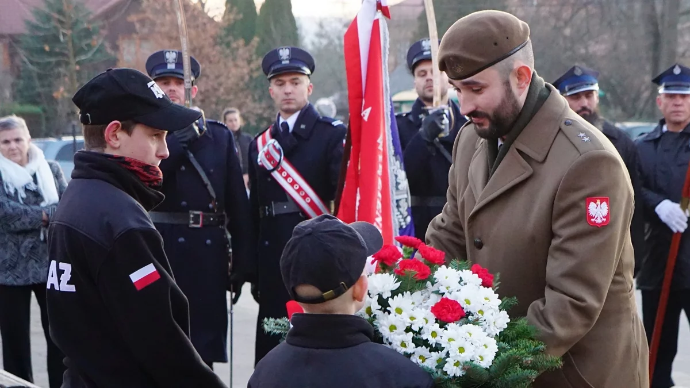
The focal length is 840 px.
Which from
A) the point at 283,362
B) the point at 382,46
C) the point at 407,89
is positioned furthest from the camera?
the point at 407,89

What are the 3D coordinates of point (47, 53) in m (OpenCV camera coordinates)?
(-8.13, -3.85, 22.89)

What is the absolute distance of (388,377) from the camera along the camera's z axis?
1.99m

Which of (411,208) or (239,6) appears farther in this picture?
(239,6)

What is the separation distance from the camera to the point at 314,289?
6.79ft

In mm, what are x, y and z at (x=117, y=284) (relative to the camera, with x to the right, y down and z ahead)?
(-658, 262, 2420)

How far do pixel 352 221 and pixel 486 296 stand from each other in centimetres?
219

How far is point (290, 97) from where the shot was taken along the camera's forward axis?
5504mm

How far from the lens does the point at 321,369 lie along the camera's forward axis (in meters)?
2.02

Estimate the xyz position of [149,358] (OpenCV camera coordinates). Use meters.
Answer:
(-0.58, 0.49, 2.47)

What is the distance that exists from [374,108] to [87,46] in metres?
19.9

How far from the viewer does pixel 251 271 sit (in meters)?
5.24

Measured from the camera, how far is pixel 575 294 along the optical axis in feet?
7.36

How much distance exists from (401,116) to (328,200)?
101cm

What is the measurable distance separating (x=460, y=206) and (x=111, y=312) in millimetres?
1165

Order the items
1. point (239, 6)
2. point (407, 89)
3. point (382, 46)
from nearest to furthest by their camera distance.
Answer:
1. point (382, 46)
2. point (239, 6)
3. point (407, 89)

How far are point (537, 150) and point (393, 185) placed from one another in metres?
1.97

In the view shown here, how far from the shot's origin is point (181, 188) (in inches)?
196

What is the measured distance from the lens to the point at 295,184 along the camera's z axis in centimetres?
530

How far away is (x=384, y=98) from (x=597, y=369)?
221 cm

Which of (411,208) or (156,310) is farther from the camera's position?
(411,208)

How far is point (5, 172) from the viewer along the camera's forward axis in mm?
5805

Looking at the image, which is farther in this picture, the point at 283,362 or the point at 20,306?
the point at 20,306
